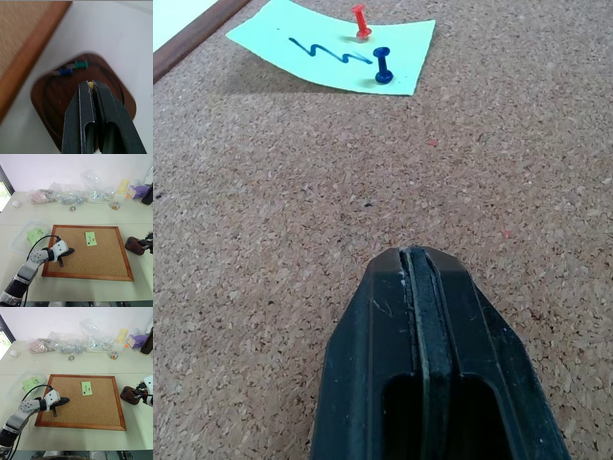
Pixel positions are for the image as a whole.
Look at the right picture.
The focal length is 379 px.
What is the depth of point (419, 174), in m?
0.128
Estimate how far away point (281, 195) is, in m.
0.131
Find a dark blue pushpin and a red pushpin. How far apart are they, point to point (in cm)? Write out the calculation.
Dark blue pushpin: at (382, 65), depth ≈ 15.3 cm
Red pushpin: at (358, 15), depth ≈ 17.0 cm
Difference in the image plane ≈ 3.3 cm
Depth difference = 17.0 - 15.3 = 1.7 cm
Total distance = √(difference in the image plane² + depth difference²) = √(3.3² + 1.7²) = 3.7 cm
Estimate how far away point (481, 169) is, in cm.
12.5
